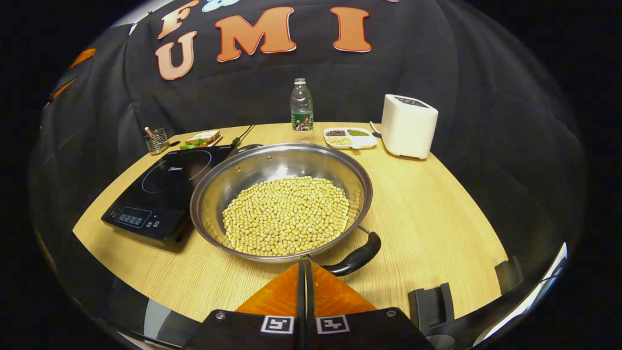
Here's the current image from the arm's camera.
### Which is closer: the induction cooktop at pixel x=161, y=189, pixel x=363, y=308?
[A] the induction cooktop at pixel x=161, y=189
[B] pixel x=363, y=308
B

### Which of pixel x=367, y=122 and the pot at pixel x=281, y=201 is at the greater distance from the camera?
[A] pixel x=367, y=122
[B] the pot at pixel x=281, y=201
A

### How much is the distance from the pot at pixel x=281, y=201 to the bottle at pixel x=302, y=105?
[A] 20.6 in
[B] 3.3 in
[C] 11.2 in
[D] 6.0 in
C

